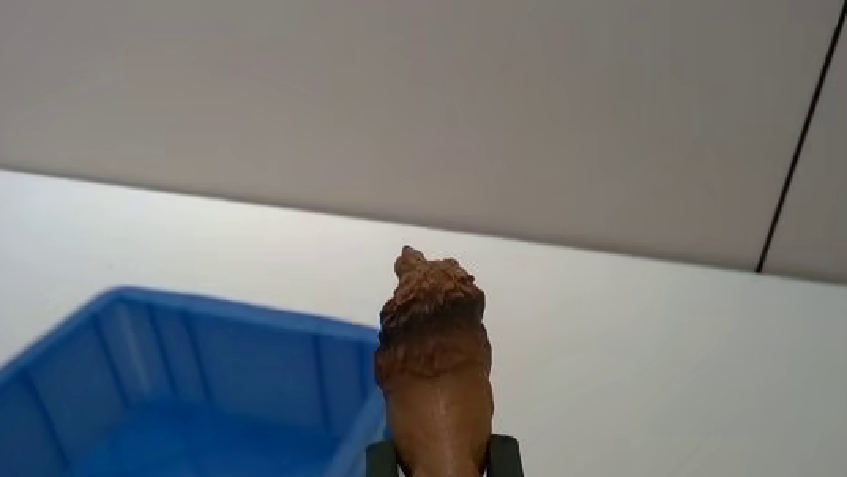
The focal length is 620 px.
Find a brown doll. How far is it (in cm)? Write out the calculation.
Pixel: (432, 359)
Edges: (389, 419), (491, 413)
Span in the image = √((491 − 389)² + (419 − 413)²) = 102 px
Actual span ≈ 2.8 cm
Distance from the camera = focal length × actual span ÷ span in the image = 620 × 2.8 ÷ 102 = 17.0 cm
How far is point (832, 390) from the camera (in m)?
0.379
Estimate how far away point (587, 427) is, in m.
0.356
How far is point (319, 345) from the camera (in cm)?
30.9
